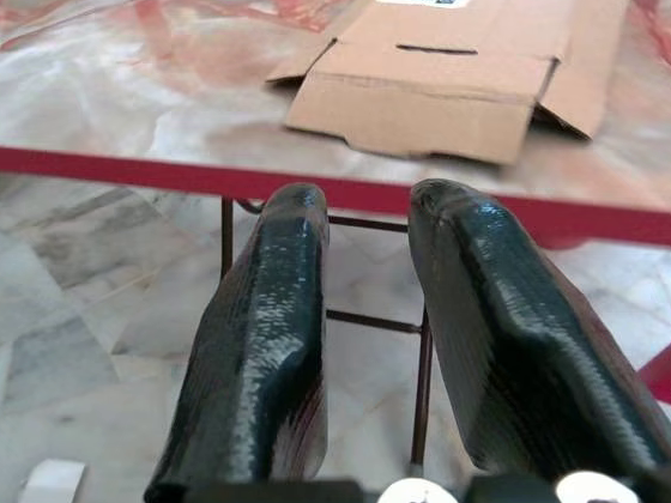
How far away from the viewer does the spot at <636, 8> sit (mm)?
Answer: Around 275 mm.
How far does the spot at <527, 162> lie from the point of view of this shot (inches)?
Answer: Around 7.3 in.
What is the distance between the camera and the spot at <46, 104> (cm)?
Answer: Around 26.3 cm.
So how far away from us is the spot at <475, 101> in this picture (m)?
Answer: Around 0.200 m.
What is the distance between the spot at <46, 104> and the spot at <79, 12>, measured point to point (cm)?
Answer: Around 14.8 cm.
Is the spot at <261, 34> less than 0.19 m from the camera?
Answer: No.
